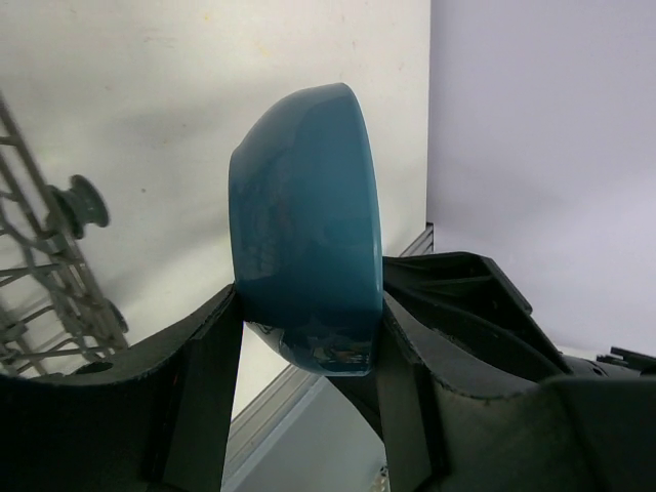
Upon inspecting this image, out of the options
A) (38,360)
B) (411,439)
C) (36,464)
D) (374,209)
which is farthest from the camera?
(38,360)

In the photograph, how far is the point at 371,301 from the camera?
0.116 meters

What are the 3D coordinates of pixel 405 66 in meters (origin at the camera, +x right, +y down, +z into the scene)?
(0.128, -0.295, 0.645)

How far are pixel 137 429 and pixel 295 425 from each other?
55.4 cm

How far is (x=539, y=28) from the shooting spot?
0.643 metres

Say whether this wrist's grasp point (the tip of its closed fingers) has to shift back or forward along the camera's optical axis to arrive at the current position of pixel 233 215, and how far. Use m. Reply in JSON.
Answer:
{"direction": "back", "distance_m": 0.022}

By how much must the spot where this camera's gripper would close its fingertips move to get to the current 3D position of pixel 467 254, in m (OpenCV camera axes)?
(0.088, -0.014, 0.084)

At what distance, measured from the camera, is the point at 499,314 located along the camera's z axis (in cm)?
20.4

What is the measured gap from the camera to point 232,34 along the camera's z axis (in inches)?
13.95

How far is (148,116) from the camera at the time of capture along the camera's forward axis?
30.4 cm

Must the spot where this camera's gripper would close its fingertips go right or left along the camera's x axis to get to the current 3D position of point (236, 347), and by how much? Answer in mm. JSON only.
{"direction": "left", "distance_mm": 24}

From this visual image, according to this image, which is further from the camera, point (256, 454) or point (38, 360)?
point (256, 454)

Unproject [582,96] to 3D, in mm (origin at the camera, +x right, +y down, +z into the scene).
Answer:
(418, -248, 647)

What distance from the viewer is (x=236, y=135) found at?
0.380 m

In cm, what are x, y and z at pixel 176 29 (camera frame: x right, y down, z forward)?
(-11.7, -17.1, 31.0)

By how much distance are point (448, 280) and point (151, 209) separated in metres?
0.237

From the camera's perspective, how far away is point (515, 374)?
0.568 feet

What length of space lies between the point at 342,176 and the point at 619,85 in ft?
2.348

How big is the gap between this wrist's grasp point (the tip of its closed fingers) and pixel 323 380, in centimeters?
49.6

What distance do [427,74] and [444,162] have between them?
18.1 cm

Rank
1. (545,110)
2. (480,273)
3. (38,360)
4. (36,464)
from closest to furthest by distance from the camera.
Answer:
1. (36,464)
2. (480,273)
3. (38,360)
4. (545,110)

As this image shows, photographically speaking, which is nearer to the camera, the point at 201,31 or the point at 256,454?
the point at 201,31

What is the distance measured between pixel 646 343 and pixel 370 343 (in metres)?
0.873

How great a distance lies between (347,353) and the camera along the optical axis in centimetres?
12.8

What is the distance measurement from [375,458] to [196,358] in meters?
0.906

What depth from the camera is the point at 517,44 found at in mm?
669

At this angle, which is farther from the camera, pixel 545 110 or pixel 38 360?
pixel 545 110
